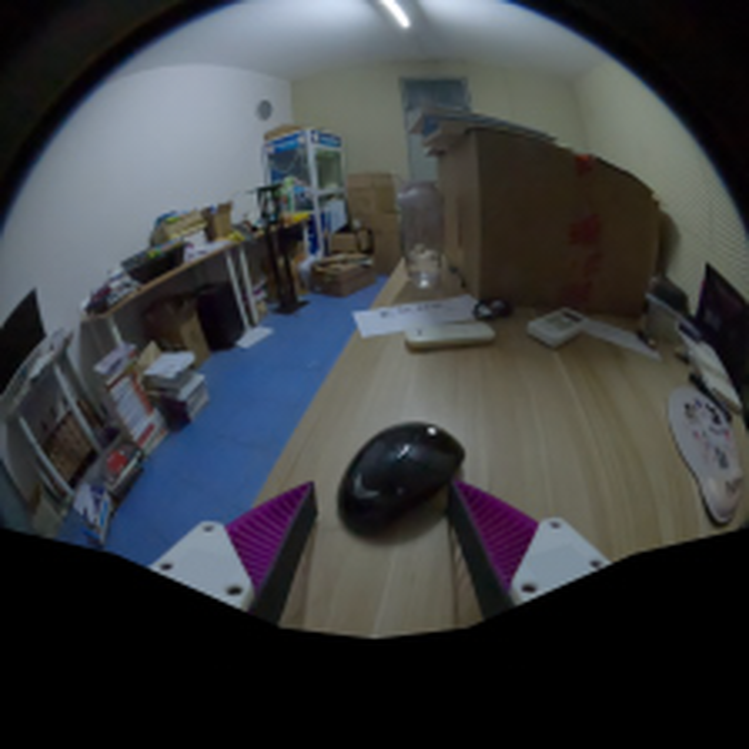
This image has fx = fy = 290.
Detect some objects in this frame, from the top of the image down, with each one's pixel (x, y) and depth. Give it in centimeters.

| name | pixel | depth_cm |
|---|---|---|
| clear glass jar | [419, 202] | 47.6 |
| brown cardboard box | [533, 222] | 37.8 |
| brown cardboard box | [219, 222] | 190.0 |
| brown cardboard box | [386, 242] | 310.8 |
| brown cardboard box | [346, 282] | 262.9 |
| small black object | [486, 309] | 44.1 |
| black computer tower | [219, 315] | 184.5 |
| white paper sheet | [379, 322] | 45.1 |
| brown cardboard box | [172, 322] | 158.9 |
| white remote control | [553, 329] | 36.4 |
| white remote control | [463, 332] | 38.0 |
| white paper sheet | [252, 336] | 215.3 |
| book stack | [182, 392] | 129.4 |
| black computer mouse | [402, 466] | 19.7 |

